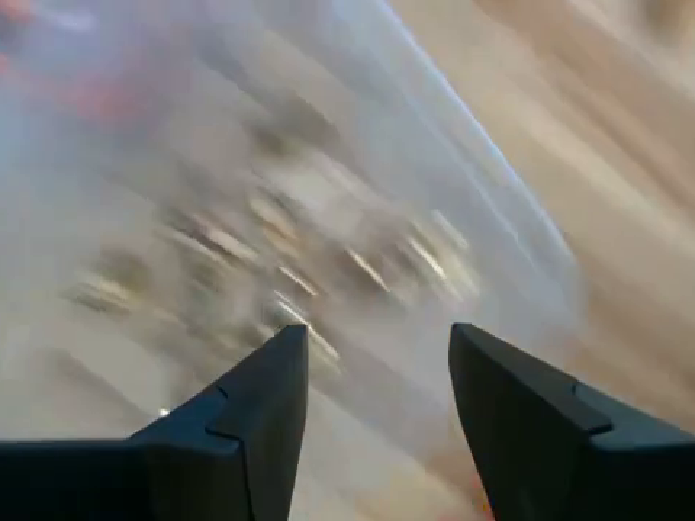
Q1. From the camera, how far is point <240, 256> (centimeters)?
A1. 32

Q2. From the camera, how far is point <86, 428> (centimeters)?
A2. 34

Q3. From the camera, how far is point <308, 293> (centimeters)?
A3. 32

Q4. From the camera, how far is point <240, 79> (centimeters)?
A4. 31

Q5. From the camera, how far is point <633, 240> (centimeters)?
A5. 30

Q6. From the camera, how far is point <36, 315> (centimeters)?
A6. 33

